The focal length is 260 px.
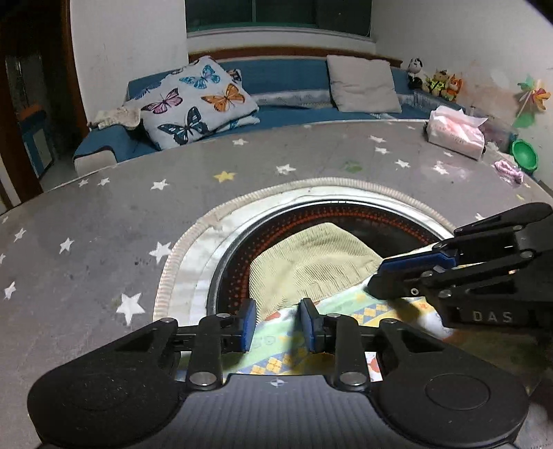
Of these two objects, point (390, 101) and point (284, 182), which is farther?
point (390, 101)

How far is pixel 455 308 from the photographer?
0.10 metres

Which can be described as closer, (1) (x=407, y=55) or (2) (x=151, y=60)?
(2) (x=151, y=60)

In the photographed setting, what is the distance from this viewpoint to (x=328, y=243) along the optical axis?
0.22 metres

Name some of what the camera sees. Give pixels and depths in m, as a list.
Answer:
- beige towel (311, 262): 0.208 m
- round well (345, 214): 0.261 m
- table (103, 225): 0.248 m

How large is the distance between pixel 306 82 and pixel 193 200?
1.75 metres

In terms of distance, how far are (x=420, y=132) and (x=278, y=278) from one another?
0.50 meters

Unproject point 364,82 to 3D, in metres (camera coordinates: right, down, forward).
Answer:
(0.640, -1.194, 1.583)

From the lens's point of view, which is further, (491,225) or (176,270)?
(176,270)

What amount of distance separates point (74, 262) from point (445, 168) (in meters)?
0.53

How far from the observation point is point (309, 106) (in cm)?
168.2

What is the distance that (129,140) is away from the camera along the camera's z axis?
104.7 cm

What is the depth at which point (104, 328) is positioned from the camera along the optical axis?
16.0 centimetres

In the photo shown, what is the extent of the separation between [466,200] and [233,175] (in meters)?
0.32

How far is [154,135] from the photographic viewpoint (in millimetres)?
1110

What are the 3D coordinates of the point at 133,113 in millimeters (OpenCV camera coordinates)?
(-763, -678, 1081)

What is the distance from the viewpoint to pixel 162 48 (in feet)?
3.96

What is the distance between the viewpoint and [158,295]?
0.19 m
